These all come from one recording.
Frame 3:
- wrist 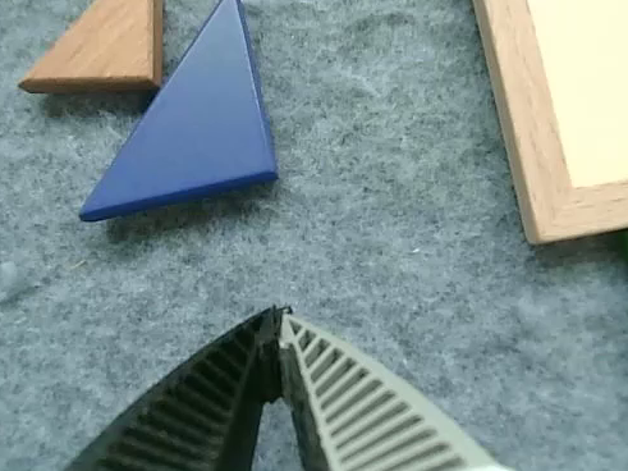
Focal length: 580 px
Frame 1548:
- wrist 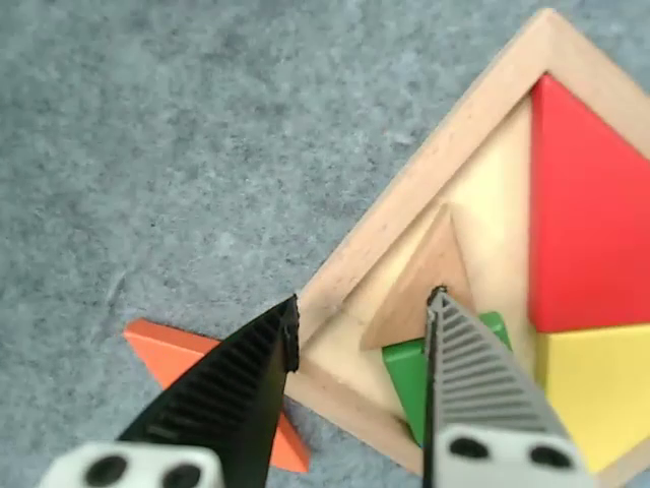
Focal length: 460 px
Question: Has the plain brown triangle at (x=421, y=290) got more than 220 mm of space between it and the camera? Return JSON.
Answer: {"answer": false}

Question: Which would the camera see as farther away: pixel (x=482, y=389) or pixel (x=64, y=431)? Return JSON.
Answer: {"answer": "pixel (x=64, y=431)"}

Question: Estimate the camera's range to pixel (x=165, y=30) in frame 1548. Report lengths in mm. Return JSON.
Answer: {"answer_mm": 114}

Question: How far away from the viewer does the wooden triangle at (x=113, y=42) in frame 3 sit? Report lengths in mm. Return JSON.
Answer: {"answer_mm": 137}

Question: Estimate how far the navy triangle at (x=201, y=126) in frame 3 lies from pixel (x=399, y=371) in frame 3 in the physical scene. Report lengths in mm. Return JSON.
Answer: {"answer_mm": 73}

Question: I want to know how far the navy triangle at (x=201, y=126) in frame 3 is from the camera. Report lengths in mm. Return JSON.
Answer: {"answer_mm": 134}

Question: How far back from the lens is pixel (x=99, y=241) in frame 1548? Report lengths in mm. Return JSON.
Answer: {"answer_mm": 135}

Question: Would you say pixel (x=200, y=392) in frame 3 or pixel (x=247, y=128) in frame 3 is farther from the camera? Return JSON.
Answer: {"answer": "pixel (x=247, y=128) in frame 3"}

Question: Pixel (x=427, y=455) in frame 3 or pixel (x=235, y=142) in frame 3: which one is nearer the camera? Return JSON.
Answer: {"answer": "pixel (x=427, y=455) in frame 3"}

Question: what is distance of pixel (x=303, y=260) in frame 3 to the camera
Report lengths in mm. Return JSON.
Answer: {"answer_mm": 138}

